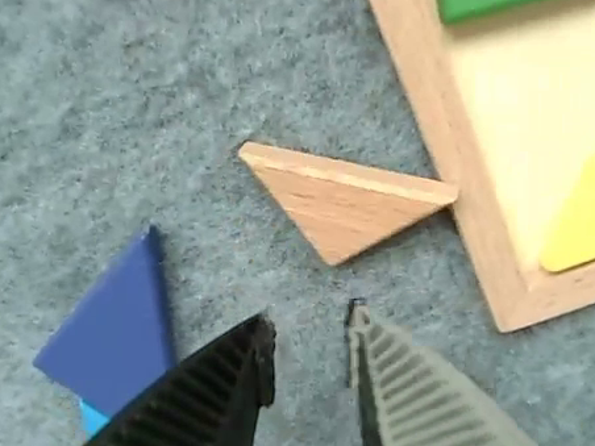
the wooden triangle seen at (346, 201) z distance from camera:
13.3 centimetres.
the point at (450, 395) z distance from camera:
9.8 centimetres.
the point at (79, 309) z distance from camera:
14.6 centimetres.
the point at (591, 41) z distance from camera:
12.3 centimetres.
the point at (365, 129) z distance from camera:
13.7 centimetres.
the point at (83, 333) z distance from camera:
14.6 centimetres.
